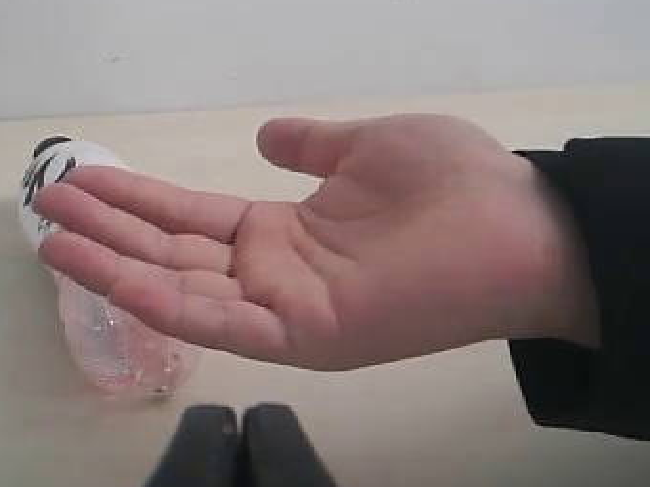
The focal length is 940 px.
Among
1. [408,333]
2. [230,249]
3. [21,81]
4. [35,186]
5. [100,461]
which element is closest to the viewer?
[408,333]

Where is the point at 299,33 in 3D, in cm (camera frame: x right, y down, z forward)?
(-1.8, -15.1, 67.4)

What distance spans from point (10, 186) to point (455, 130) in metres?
0.41

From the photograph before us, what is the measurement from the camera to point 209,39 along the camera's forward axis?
0.67 metres

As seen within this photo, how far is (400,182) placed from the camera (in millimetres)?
276

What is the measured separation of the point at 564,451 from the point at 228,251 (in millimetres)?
196

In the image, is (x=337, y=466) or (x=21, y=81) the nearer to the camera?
(x=337, y=466)

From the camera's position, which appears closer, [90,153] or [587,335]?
[587,335]

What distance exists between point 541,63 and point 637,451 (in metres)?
0.36

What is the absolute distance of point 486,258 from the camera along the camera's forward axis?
260 millimetres

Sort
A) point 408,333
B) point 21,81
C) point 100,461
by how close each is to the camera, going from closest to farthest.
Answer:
point 408,333 → point 100,461 → point 21,81

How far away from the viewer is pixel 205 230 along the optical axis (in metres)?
0.30

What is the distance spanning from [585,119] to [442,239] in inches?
17.52

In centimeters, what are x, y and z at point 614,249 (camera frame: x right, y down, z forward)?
(7.7, 0.1, 26.1)

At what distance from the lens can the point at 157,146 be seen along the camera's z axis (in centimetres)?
65.1

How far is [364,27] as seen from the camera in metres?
0.67

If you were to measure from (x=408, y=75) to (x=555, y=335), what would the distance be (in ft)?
1.47

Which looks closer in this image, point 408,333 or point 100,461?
point 408,333

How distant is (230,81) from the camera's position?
0.69 meters

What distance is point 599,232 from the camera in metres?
0.26

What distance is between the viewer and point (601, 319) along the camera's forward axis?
263 mm

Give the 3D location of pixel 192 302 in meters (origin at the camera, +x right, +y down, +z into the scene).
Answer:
(-0.038, 0.017, 0.267)

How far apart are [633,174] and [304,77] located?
17.61 inches
